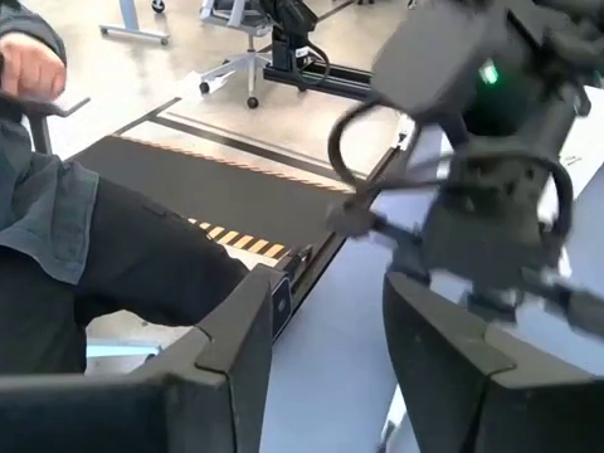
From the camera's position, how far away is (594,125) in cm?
43.2

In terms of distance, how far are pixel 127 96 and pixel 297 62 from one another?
2296 millimetres

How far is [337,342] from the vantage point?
31.2 cm

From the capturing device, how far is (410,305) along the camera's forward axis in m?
0.087

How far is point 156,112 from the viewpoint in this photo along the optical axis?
243.4cm

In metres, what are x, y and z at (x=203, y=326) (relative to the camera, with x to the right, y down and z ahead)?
(-0.018, 0.018, 0.074)

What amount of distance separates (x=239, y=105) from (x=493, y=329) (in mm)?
2590

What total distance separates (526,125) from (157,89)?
2808 millimetres

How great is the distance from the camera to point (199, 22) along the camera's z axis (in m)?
3.757

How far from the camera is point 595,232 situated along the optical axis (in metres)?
0.413

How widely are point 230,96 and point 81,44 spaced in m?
1.689

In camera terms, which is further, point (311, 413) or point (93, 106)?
point (93, 106)

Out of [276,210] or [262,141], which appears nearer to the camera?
[276,210]

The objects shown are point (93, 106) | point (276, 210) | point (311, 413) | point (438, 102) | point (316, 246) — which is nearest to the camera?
point (438, 102)

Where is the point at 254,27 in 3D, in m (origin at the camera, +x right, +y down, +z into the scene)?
(-0.270, -1.135, 2.319)

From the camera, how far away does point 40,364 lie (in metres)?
0.576

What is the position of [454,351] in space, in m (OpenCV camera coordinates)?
(0.026, 0.021, 0.070)

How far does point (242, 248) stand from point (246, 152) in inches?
27.58

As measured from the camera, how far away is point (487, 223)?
196mm

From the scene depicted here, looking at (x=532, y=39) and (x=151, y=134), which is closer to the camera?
(x=532, y=39)

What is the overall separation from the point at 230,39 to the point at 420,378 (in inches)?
146.48

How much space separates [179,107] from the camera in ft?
8.131

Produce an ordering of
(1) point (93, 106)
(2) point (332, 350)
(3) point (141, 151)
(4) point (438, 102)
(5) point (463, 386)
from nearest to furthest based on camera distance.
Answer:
(5) point (463, 386) < (4) point (438, 102) < (2) point (332, 350) < (3) point (141, 151) < (1) point (93, 106)
